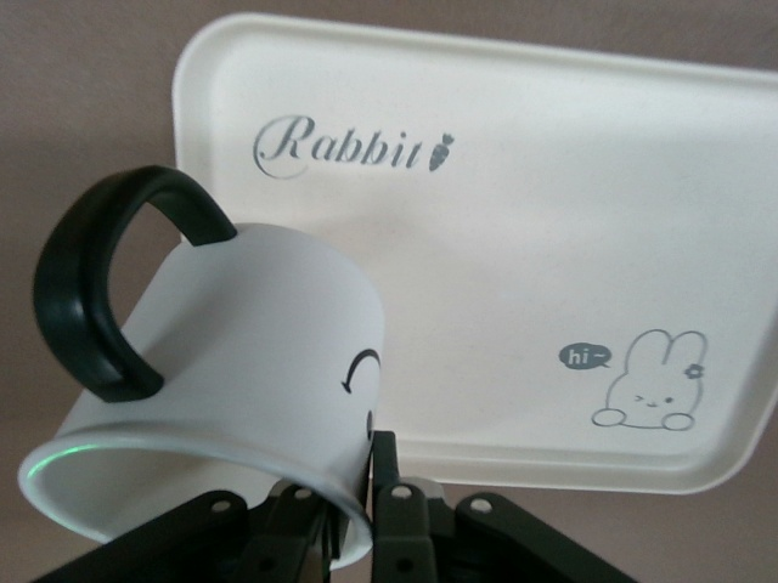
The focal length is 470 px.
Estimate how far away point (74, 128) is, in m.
0.203
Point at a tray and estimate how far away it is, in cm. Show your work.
Pixel: (557, 213)
Endpoints: (448, 480), (497, 43)
Apparent size = √((497 − 448)² + (480 − 43)²) = 440 px
Actual size ≈ 22.4 cm
Depth = focal length × actual size / apparent size = 470 × 22.4 / 440 = 23.9 cm
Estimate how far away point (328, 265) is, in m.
0.162
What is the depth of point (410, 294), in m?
0.232
